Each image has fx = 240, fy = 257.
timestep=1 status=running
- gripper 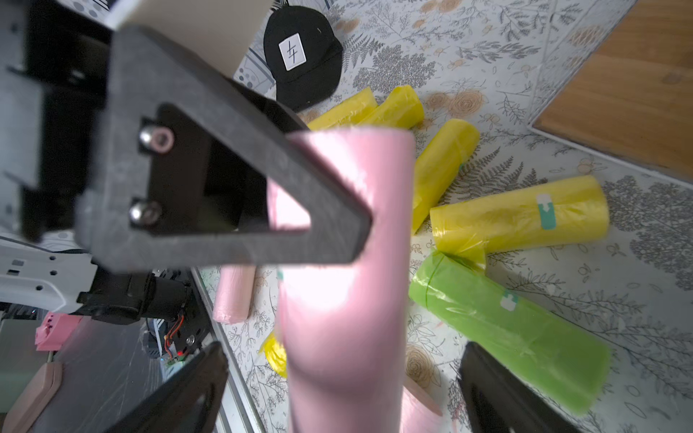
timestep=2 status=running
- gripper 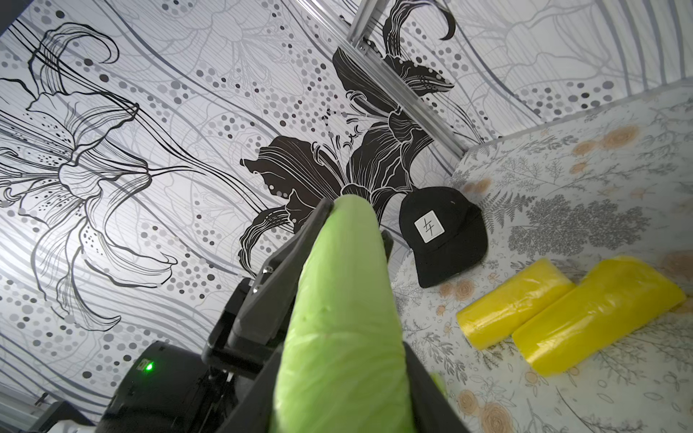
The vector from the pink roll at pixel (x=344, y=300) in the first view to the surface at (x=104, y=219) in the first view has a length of 7.3 centimetres.
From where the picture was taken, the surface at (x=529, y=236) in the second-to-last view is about 20.9 centimetres away.
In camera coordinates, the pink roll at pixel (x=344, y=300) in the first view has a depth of 7.5 centimetres.
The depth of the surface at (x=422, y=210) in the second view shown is 53.0 centimetres.
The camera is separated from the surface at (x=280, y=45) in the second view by 60.3 centimetres.
